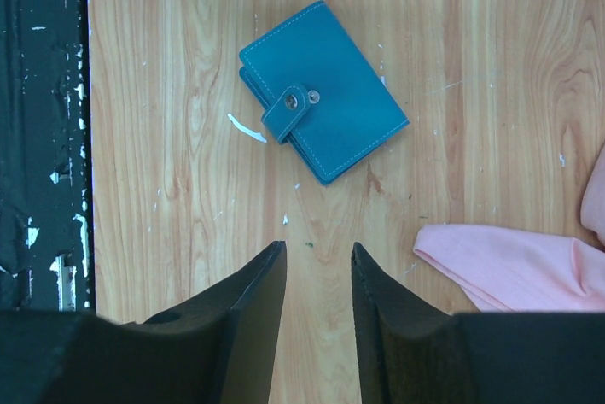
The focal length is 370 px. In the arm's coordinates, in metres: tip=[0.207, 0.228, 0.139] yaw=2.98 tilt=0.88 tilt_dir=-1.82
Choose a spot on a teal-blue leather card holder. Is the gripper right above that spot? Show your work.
Teal-blue leather card holder: pixel (334, 114)
Spot straight below the gripper: (305, 230)
Offset right in the image ≈ 0.019 m
Offset up in the image ≈ 0.080 m
Image right, in the arm's axes = (cos(yaw), sin(yaw)) = (cos(2.98), sin(2.98)) = (-0.987, 0.161)
Image up, in the arm's axes = (-sin(yaw), cos(yaw)) = (-0.161, -0.987)
Move = offset right · image right + offset up · image up = 0.019 · (-0.987, 0.161) + 0.080 · (-0.161, -0.987) = (-0.032, -0.076) m
Target = tip + move = (0.207, 0.228) + (-0.032, -0.076) = (0.175, 0.152) m
Distance to move = √((-0.032)² + (-0.076)²) = 0.082 m
Lined up (within 0.02 m)? 0.082 ≥ 0.02, so no
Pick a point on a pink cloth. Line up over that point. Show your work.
Pink cloth: pixel (520, 271)
Spot straight below the gripper: (305, 230)
Offset right in the image ≈ 0.162 m
Offset up in the image ≈ -0.029 m
Image right, in the arm's axes = (cos(yaw), sin(yaw)) = (cos(2.98), sin(2.98)) = (-0.987, 0.161)
Image up, in the arm's axes = (-sin(yaw), cos(yaw)) = (-0.161, -0.987)
Move = offset right · image right + offset up · image up = 0.162 · (-0.987, 0.161) + (-0.029) · (-0.161, -0.987) = (-0.155, 0.055) m
Target = tip + move = (0.207, 0.228) + (-0.155, 0.055) = (0.052, 0.283) m
Distance to move = √((-0.155)² + 0.055²) = 0.164 m
Lined up to begin with (within 0.02 m)? 0.164 ≥ 0.02, so no
